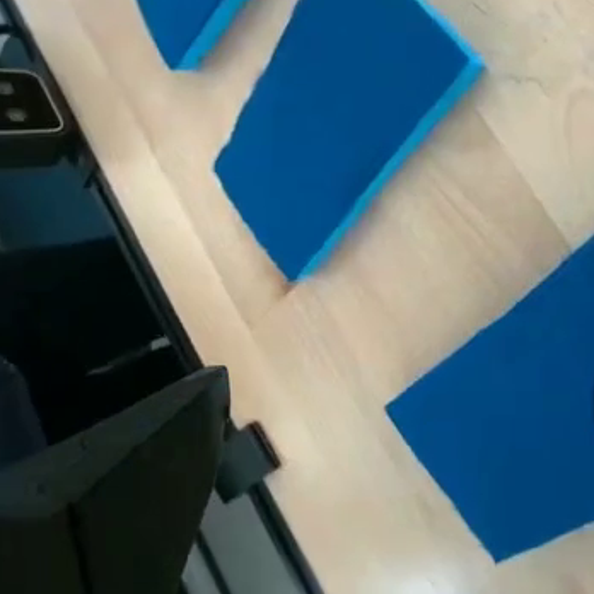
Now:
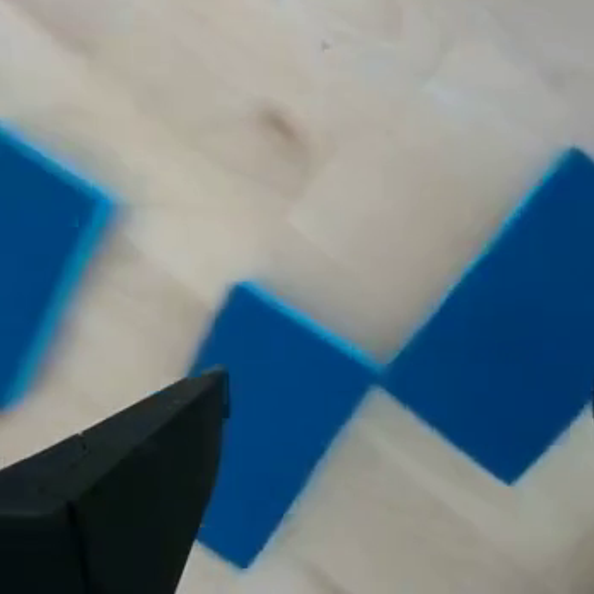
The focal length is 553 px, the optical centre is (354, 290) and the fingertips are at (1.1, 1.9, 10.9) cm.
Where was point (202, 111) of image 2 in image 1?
out of view
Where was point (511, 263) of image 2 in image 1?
out of view
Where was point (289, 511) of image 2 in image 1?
[556, 539]
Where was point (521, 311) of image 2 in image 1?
out of view
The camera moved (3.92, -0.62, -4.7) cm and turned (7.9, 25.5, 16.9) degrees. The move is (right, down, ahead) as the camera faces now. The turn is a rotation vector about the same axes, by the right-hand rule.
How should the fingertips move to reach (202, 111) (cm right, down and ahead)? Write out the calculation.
In image 1: out of view, so can't triangulate
Estimated depth ≈ 20.0 cm
Right of the camera = (x - centre x) × depth / focal length = (202 - 354) × 20.0 / 553 = -5.5 cm
Down from the camera = (y - centre y) × depth / focal length = (111 - 290) × 20.0 / 553 = -6.5 cm
Offset = (right, down, depth) - fingertips = (-5.5, -6.5, 20.0) - (1.1, 1.9, 10.9) = (-6.6, -8.4, 9.1) cm
Is that point where the fingertips would close? no
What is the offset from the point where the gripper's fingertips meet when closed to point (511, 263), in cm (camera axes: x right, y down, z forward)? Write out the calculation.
In image 1: out of view, so can't triangulate
Estimated depth ≈ 18.5 cm
Right of the camera = (x - centre x) × depth / focal length = (511 - 354) × 18.5 / 553 = 5.3 cm
Down from the camera = (y - centre y) × depth / focal length = (263 - 290) × 18.5 / 553 = -0.9 cm
Offset = (right, down, depth) - fingertips = (5.3, -0.9, 18.5) - (1.1, 1.9, 10.9) = (4.2, -2.8, 7.6) cm
Is that point where the fingertips would close? no
